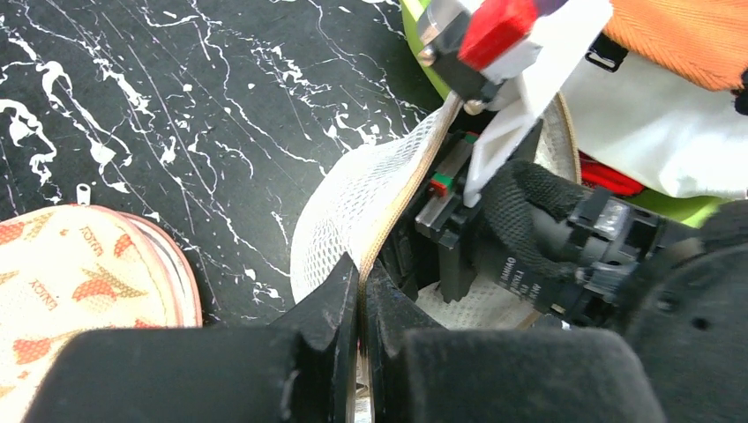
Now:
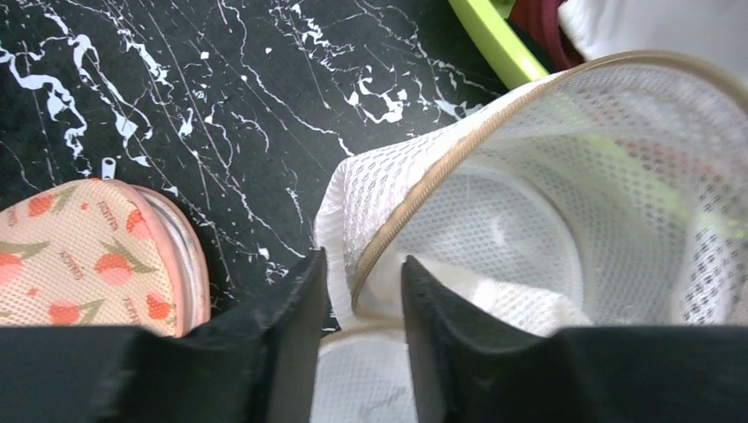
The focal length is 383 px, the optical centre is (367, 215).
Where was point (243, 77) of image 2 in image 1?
[227, 110]
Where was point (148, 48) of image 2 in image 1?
[127, 79]
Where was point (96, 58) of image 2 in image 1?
[69, 85]
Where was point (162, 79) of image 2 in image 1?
[143, 108]
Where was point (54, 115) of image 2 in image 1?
[17, 141]
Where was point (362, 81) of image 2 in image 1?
[339, 116]
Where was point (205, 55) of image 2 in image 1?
[187, 87]
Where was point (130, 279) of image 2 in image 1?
[114, 305]
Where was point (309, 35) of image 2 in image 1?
[289, 74]
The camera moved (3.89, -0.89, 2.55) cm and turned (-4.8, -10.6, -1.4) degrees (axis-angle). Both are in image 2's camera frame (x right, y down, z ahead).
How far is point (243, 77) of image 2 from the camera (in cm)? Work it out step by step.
Match in image 1: (227, 110)
Lens distortion: small
Without the rotation = (227, 110) rotated by (4.8, 10.6, 1.4) degrees = (303, 78)
Shift in x = 303 - 243 = 60 px
Pixels from centre = 303 - 367 = -64 px
Depth = (focal length × move right - pixels from centre × move ahead) / shift = (383 × 3.89 - (-64) × 2.55) / 60 = (1489.87 - (-163.2)) / 60 = 1653.07 / 60 = 27.6 cm
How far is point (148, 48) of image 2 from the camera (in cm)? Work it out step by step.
Match in image 1: (127, 79)
Lens distortion: small
Without the rotation = (127, 79) rotated by (4.8, 10.6, 1.4) degrees = (214, 51)
Shift in x = 214 - 148 = 66 px
Pixels from centre = 214 - 367 = -153 px
Depth = (focal length × move right - pixels from centre × move ahead) / shift = (383 × 3.89 - (-153) × 2.55) / 66 = (1489.87 - (-390.15)) / 66 = 1880.02 / 66 = 28.5 cm
